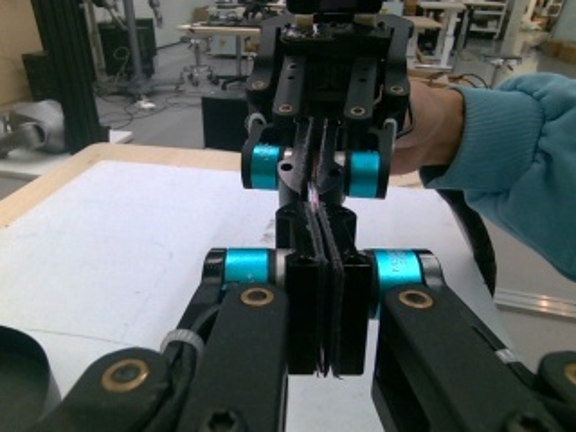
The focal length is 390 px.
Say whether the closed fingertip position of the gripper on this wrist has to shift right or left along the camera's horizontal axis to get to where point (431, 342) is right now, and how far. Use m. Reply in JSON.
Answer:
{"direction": "right", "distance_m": 0.017}

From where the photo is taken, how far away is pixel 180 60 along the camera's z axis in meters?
4.262

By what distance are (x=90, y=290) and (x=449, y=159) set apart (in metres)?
0.315

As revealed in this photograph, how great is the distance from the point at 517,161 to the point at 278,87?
207mm

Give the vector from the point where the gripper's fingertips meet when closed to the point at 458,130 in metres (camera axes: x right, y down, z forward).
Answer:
(0.114, -0.067, 0.164)

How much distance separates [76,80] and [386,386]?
1406mm

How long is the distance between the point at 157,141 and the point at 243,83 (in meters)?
1.422

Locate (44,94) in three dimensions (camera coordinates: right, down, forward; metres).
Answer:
(-1.760, -0.877, 2.733)

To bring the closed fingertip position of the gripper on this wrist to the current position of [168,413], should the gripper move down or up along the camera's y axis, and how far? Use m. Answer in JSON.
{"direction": "down", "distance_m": 0.019}

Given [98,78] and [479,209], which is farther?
[98,78]

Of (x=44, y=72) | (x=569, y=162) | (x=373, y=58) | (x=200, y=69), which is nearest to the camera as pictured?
(x=373, y=58)

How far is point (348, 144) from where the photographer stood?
0.528 feet

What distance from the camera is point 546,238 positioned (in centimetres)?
30.1

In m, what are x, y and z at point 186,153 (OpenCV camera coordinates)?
(-0.176, -0.107, 0.668)

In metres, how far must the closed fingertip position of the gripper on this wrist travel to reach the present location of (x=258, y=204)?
0.377

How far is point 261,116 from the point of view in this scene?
0.175m

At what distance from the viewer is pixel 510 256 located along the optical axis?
60.16 inches

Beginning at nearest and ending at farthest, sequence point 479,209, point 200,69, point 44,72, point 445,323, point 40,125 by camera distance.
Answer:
point 445,323 → point 479,209 → point 40,125 → point 44,72 → point 200,69

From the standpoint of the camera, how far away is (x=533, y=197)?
295 millimetres

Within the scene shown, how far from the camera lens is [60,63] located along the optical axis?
3.872 ft

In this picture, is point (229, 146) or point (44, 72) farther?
point (44, 72)

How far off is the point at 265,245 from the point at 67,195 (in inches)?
10.78

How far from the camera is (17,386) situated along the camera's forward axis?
0.832ft

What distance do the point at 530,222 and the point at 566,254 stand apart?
0.115 feet

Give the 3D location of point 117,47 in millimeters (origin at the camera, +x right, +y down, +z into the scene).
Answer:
(-1473, -1456, 3306)

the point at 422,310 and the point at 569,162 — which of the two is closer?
the point at 422,310

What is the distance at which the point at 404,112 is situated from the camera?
0.169m
